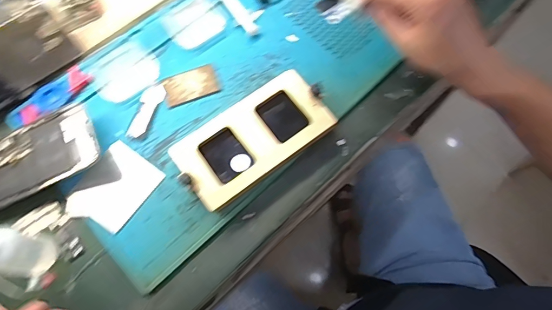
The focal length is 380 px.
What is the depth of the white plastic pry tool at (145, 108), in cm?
41.3
